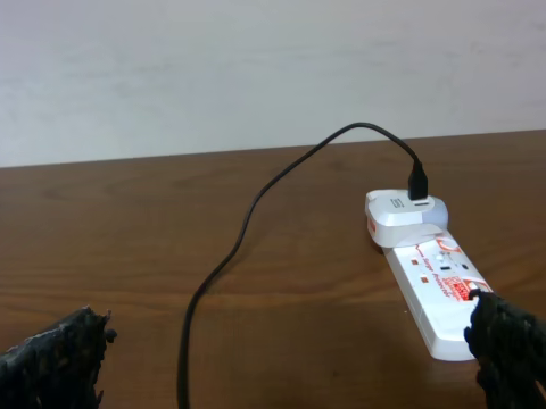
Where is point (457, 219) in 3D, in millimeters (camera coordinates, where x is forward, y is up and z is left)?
(408, -17, -205)

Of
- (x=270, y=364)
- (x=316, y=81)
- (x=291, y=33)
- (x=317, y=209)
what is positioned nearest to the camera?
(x=270, y=364)

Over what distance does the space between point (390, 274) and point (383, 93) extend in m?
0.345

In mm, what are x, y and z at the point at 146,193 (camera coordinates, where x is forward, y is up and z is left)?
(517, 15, 177)

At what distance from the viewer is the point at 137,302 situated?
33.9cm

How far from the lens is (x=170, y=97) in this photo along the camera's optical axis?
0.575 m

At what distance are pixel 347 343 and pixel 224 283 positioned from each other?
128mm

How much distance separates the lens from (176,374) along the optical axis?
0.897 ft

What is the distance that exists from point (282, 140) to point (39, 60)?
38.6 centimetres

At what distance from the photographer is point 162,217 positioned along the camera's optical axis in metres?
0.461

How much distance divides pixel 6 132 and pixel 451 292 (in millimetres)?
681

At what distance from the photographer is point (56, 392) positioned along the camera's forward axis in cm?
7.7

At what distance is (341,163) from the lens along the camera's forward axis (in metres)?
0.549

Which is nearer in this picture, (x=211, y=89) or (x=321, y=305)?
(x=321, y=305)

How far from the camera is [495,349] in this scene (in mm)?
85

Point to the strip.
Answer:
[432,283]

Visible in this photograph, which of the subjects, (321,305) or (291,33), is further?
(291,33)

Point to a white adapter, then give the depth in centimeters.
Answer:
[404,210], 32.9 centimeters

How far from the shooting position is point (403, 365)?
26.4 cm
